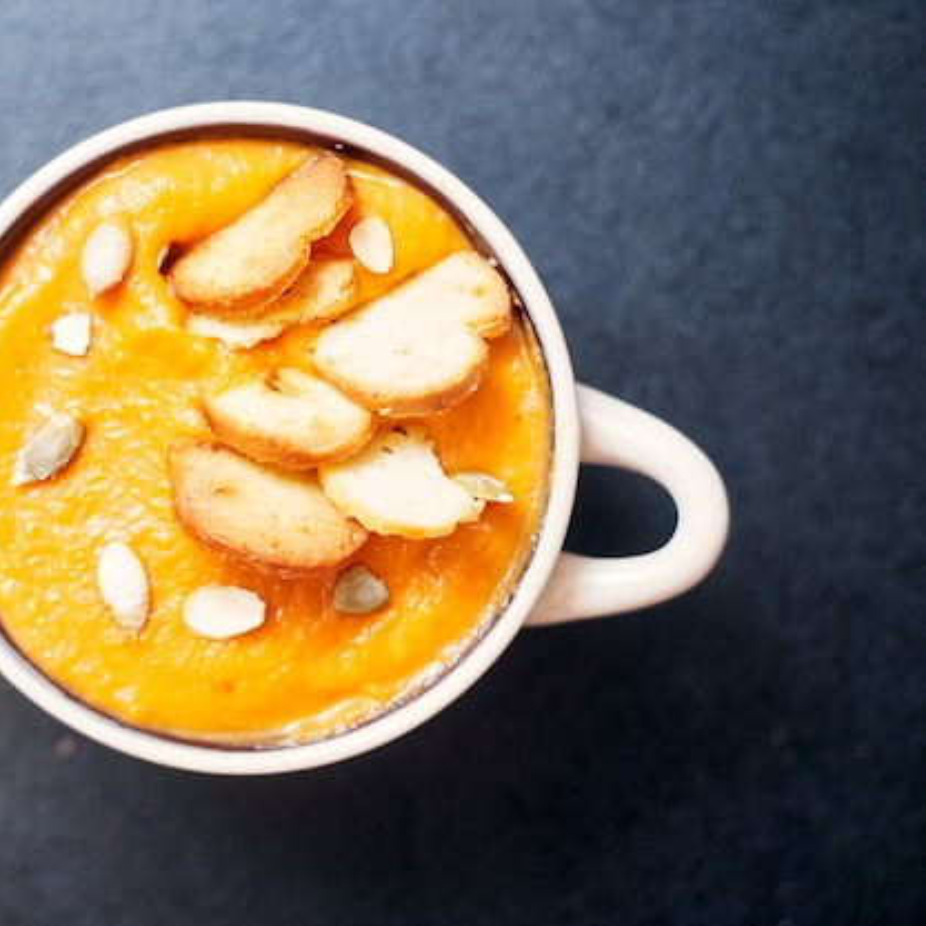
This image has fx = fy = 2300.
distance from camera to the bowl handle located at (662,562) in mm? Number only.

417

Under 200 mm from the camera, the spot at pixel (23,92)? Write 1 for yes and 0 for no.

0

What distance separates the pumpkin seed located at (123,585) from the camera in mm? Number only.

413

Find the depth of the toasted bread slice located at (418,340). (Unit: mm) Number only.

407

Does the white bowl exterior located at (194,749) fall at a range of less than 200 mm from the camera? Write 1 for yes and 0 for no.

0

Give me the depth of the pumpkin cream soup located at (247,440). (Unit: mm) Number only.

403

